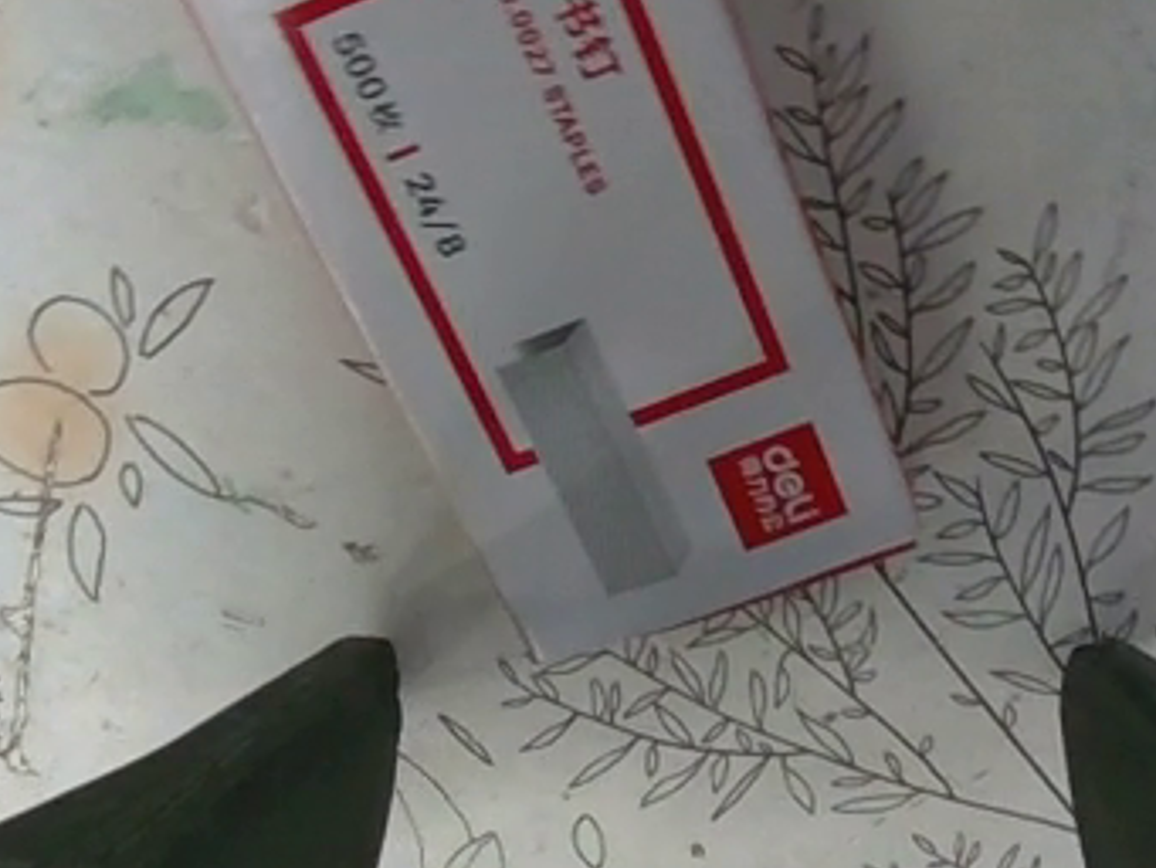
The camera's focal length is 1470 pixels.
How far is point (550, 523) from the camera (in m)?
0.13
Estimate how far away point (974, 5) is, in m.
0.12
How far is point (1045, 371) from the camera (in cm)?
14.0
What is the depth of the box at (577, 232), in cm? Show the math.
Physical size ≈ 3.8 cm
Opposite edges: (356, 315), (778, 157)
Size in pixels = sqrt((778 - 356)^2 + (315 - 157)^2) = 451 px
Distance from the camera = focal length * physical size / size in pixels = 1470 * 3.8 / 451 = 12.4 cm
